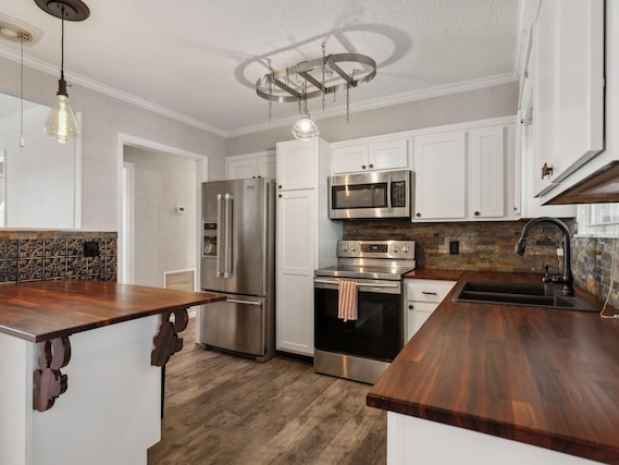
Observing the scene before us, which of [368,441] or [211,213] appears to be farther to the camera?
[211,213]

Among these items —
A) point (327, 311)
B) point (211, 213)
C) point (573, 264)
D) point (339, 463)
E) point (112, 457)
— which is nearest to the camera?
point (112, 457)

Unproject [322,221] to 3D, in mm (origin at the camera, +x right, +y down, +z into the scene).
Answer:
(117, -101, 3399)

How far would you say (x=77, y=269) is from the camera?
2700 millimetres

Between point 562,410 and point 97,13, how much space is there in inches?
104

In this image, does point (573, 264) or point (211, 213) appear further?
point (211, 213)

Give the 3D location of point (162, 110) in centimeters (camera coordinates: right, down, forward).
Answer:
(-144, -119, 349)

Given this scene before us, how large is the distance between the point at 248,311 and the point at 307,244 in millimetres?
911

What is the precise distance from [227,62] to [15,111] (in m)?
1.54

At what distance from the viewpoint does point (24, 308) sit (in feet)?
4.97

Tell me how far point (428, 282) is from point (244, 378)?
1713 mm

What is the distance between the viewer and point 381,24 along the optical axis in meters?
2.20

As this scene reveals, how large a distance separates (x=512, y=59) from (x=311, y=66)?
60.8 inches

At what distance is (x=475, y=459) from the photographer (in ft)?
2.26

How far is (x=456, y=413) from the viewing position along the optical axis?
0.67 meters

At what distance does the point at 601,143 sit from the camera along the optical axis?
0.63 metres

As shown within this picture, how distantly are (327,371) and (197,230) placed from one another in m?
2.01

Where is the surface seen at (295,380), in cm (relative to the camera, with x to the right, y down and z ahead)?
(-12, 124, 304)

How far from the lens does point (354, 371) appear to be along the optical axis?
3.02 m

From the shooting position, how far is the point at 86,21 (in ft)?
6.82

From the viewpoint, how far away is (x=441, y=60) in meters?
2.69

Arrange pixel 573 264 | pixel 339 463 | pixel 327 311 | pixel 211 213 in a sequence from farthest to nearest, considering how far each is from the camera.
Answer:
pixel 211 213
pixel 327 311
pixel 573 264
pixel 339 463

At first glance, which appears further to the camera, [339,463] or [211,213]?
[211,213]
